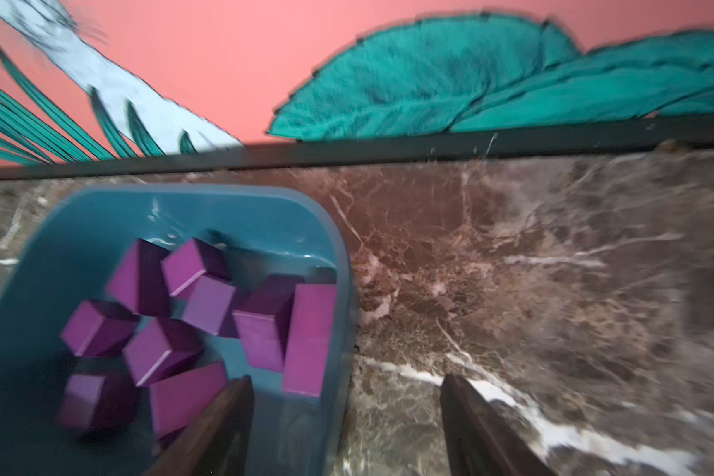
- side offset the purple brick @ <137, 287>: Left 6 in
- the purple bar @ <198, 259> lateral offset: Left 4 in
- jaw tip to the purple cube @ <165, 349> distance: 6 in
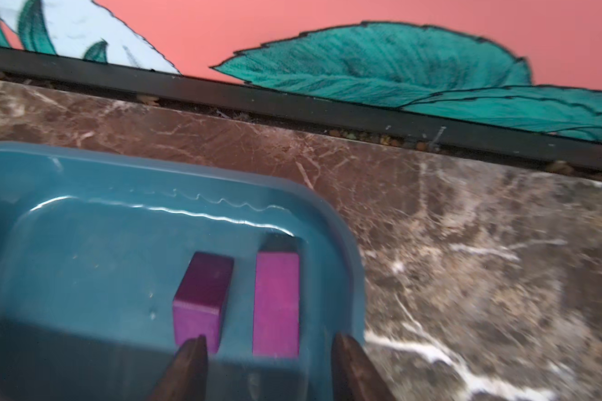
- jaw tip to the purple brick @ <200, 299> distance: 4 in
